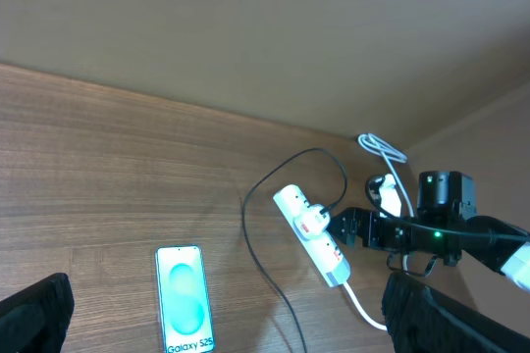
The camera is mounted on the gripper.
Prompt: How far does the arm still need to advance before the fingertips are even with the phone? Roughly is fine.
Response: 10 inches.

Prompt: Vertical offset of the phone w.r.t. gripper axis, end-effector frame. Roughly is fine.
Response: 11 inches down.

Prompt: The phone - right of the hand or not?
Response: No.

